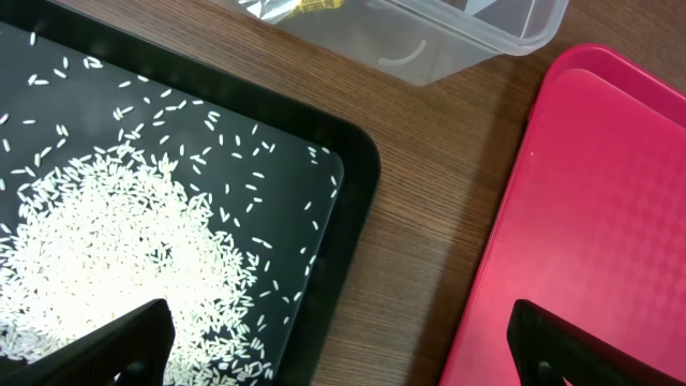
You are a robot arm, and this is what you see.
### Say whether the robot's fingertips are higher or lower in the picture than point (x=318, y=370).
Higher

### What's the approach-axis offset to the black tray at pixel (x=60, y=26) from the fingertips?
4.7 inches

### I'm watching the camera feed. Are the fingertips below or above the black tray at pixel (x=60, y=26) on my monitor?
Below

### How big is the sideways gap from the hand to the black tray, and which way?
Left 5.5 inches

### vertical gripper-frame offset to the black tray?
Up 2.8 inches

